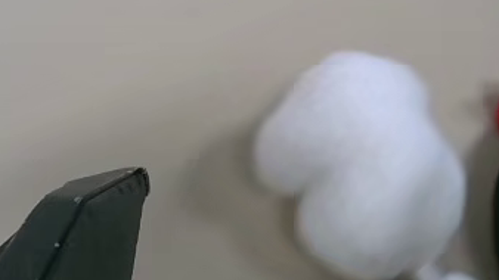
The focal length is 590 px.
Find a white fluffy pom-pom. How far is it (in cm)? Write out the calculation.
Position in the image: (365, 164)
Endpoints: (303, 74), (426, 260)
Span in the image = √((426 - 303)² + (260 - 74)²) = 223 px
True span ≈ 6.3 cm
Depth = focal length × true span / span in the image = 590 × 6.3 / 223 = 16.7 cm
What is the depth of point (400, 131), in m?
0.16
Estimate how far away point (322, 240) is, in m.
0.16
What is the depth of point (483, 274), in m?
0.17
